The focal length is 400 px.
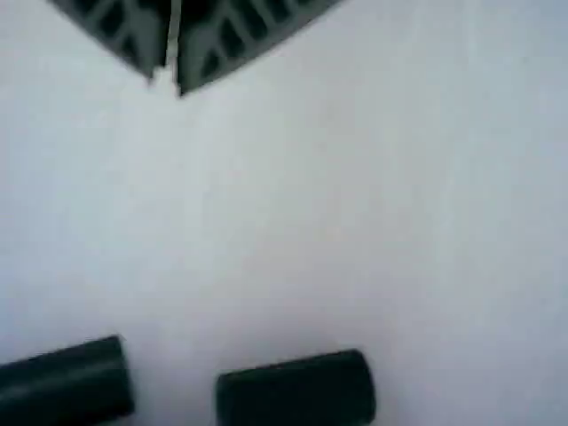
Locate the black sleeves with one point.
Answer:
(293, 386)

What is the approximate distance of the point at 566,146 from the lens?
0.21 m
